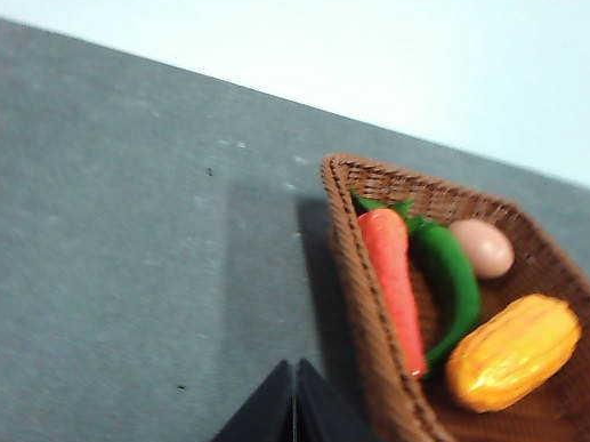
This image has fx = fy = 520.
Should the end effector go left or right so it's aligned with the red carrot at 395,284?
right

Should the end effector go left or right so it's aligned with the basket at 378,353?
right

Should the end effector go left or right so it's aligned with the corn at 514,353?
right

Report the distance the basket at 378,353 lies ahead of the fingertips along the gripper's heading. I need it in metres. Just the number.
0.102

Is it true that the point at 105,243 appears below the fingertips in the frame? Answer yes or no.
No.

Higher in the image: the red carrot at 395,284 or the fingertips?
The red carrot at 395,284.

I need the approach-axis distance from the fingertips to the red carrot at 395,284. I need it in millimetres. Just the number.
198

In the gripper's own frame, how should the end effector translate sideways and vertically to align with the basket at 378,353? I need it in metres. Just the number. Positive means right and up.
0.037, -0.057

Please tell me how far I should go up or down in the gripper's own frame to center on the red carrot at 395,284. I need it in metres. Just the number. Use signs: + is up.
-0.067

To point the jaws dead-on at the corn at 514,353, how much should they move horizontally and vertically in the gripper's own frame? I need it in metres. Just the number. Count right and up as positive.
0.119, -0.083

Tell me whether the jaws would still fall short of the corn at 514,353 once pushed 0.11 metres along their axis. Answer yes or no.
Yes.

